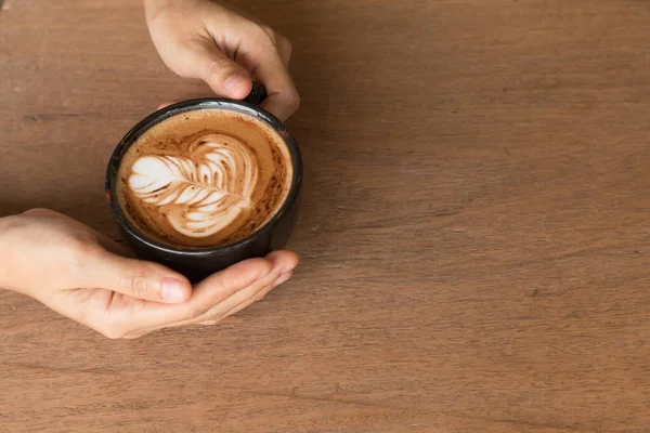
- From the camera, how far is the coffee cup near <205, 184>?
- 61.4 centimetres.
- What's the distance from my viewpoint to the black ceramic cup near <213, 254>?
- 55.3 centimetres.
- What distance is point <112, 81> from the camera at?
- 72.4 centimetres.
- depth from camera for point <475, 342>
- 60.0 centimetres.
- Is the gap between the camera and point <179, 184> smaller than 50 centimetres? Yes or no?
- No.
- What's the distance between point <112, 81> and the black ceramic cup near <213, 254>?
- 22.3 centimetres.
